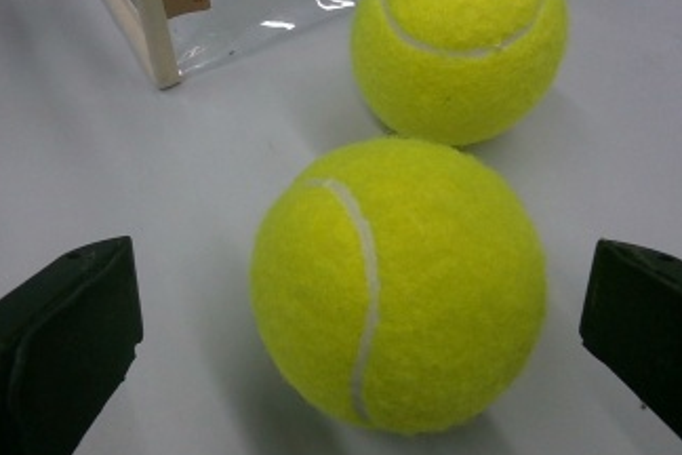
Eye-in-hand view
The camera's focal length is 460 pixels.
Question: How far from the camera would you say the tennis ball at <398, 264> is in cm? Roughly is fine. Reply in plain English.
Answer: From the look of it, the tennis ball at <398, 264> is 8cm from the camera.

Question: To grasp the tennis ball at <398, 264>, what opening width is needed in cm? Roughly is fine. Reply in plain English.
Answer: Side to side, the width of the tennis ball at <398, 264> is about 6cm.

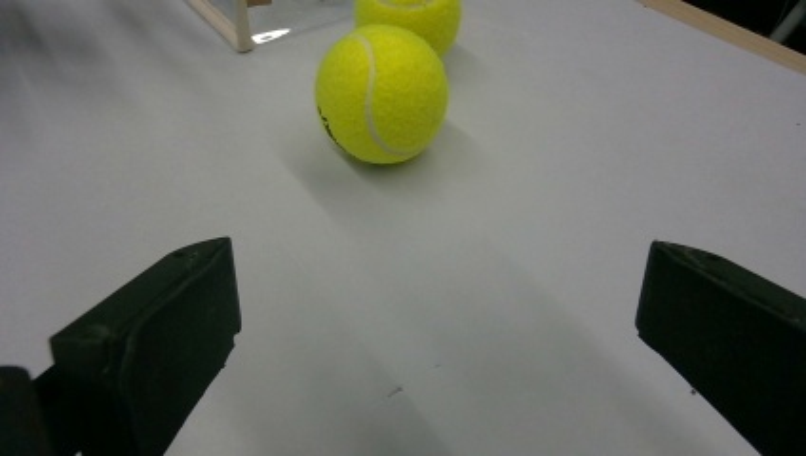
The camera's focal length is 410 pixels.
Question: How far from the camera would you say the tennis ball at <381, 80> is in cm? Roughly is fine. Reply in plain English.
Answer: From the look of it, the tennis ball at <381, 80> is 18cm from the camera.

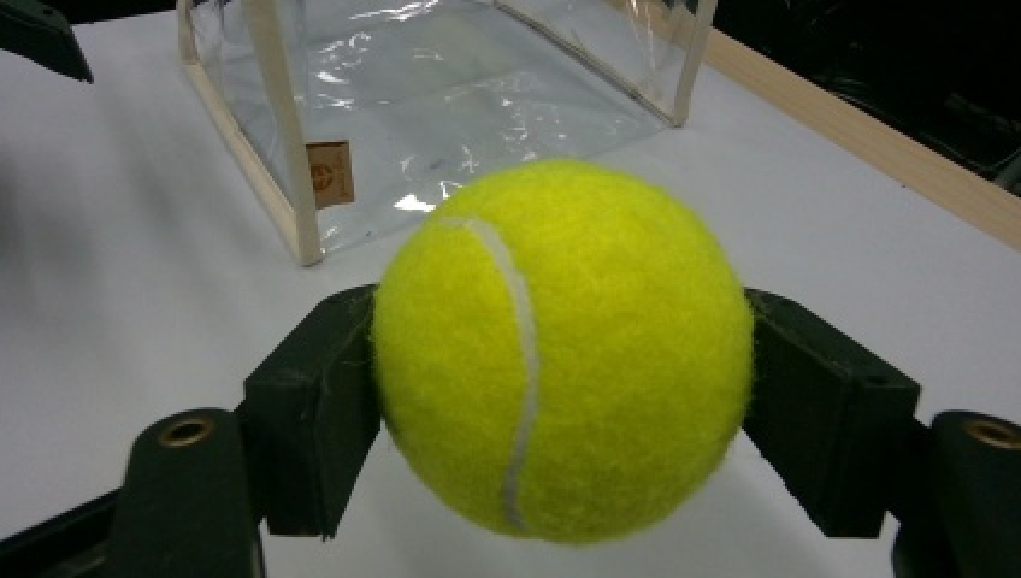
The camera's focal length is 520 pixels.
Question: How far from the camera would you say the tennis ball is in cm? Roughly is fine. Reply in plain English.
Answer: From the look of it, the tennis ball is 6cm from the camera.

